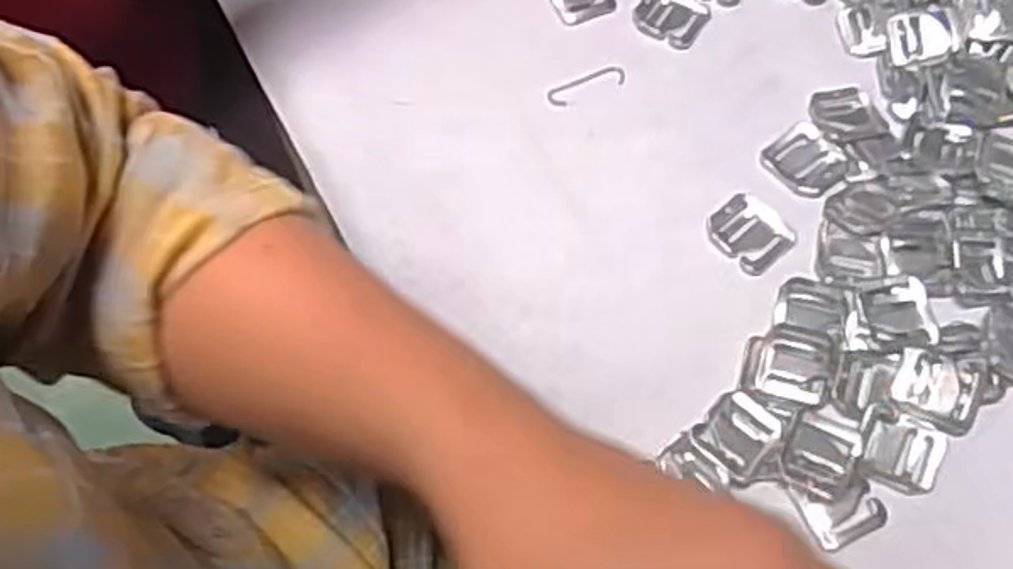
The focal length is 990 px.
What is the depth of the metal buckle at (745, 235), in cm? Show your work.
Edge pixels: (722, 204), (774, 265)
Actual span ≈ 3.7 cm
Span in pixels = √((774 - 722)² + (265 - 204)²) = 80 px
Depth = focal length × actual span / span in pixels = 990 × 3.7 / 80 = 45.8 cm
